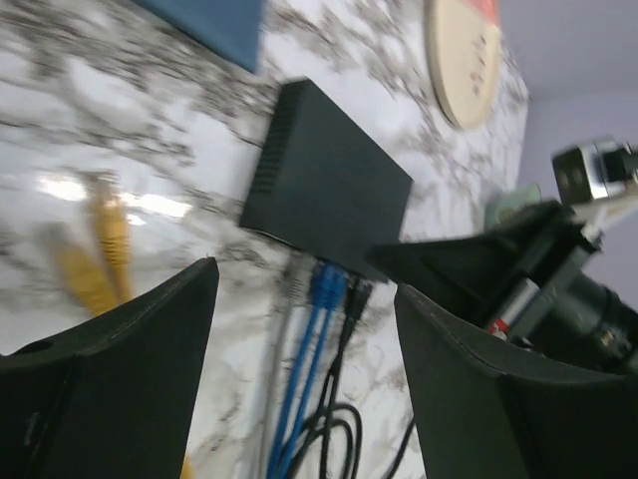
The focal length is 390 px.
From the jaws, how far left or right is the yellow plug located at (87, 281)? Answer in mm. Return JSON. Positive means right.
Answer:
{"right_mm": -100}
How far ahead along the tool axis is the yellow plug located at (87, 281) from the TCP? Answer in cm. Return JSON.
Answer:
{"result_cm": 1.8}
